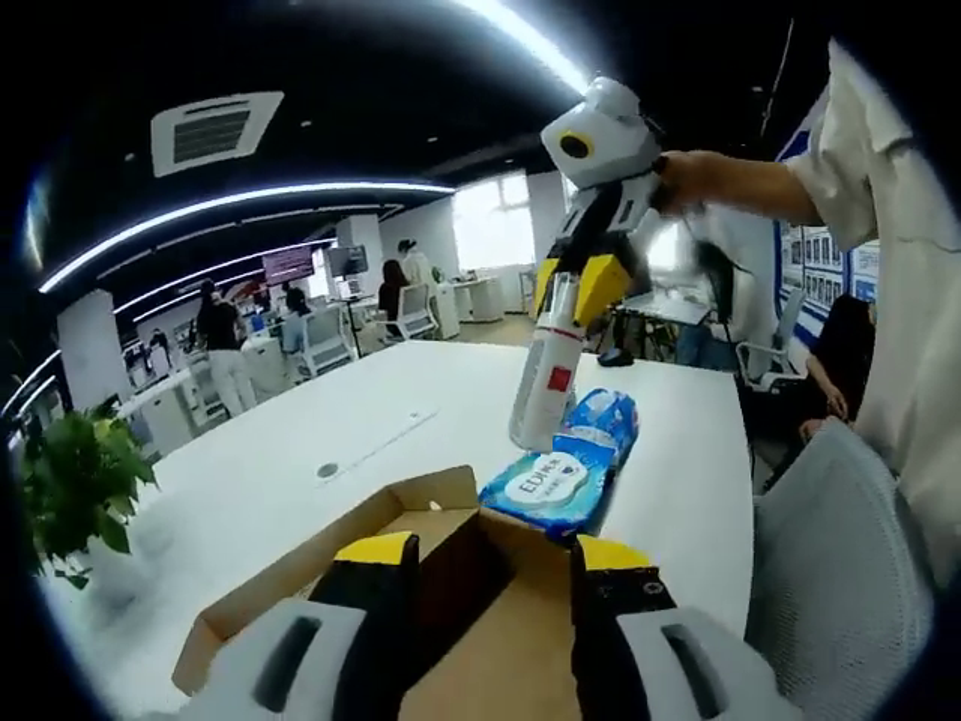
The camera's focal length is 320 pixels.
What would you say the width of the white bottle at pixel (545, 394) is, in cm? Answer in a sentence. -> The real-world width of the white bottle at pixel (545, 394) is close to 3.1 centimetres.
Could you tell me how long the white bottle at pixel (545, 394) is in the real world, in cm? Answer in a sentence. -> The longest visible dimension of the white bottle at pixel (545, 394) is 12.1 centimetres.
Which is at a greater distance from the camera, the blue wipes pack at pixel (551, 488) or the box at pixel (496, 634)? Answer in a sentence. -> Looking at the blue wipes pack at pixel (551, 488) and the box at pixel (496, 634), the one further back is the blue wipes pack.
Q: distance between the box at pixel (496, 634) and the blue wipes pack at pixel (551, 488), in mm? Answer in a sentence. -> A straight line from the box at pixel (496, 634) to the blue wipes pack at pixel (551, 488) would be 169 millimetres long.
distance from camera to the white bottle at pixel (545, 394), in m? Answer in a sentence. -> The white bottle at pixel (545, 394) lies at roughly 0.199 metres from the camera.
